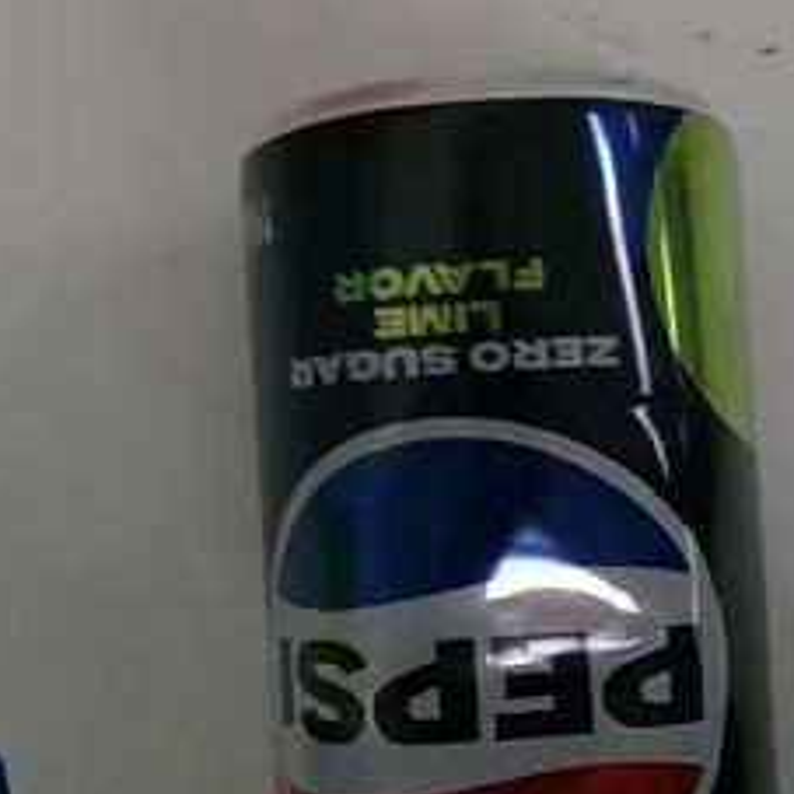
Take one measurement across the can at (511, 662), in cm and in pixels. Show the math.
Physical size: about 4.7 cm
Edge pixels: (274, 676), (763, 649)
Apparent size = sqrt((763 - 274)^2 + (676 - 649)^2) = 490 px
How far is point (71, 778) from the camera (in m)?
0.163
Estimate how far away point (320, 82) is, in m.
0.171
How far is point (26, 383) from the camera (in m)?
0.167
